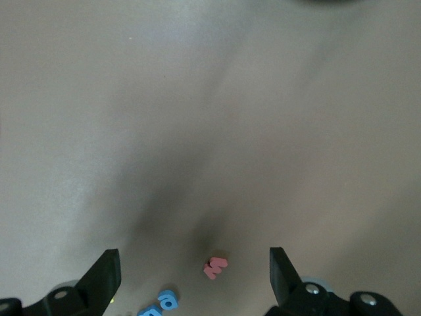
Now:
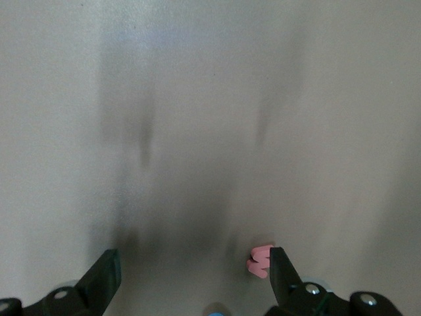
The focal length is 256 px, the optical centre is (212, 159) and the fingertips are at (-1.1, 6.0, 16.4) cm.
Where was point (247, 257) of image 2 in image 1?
[205, 262]
